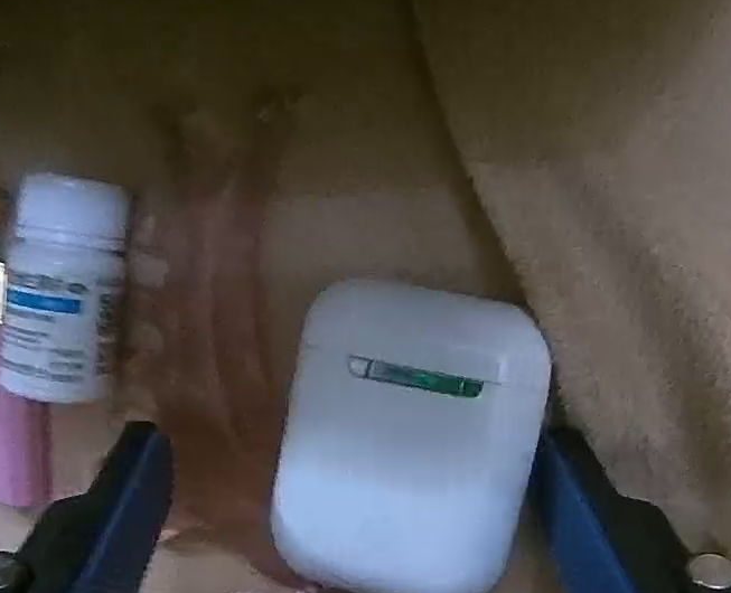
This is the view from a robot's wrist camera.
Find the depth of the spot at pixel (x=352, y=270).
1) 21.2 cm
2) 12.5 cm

2

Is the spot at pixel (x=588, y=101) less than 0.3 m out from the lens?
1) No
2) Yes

2

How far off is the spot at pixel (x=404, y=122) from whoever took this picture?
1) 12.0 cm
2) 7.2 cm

1

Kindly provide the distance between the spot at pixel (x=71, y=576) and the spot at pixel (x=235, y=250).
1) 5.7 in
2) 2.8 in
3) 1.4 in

2

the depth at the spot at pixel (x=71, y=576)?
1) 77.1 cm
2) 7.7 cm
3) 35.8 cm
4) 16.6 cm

2

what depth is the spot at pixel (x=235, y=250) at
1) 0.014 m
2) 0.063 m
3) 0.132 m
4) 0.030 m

3

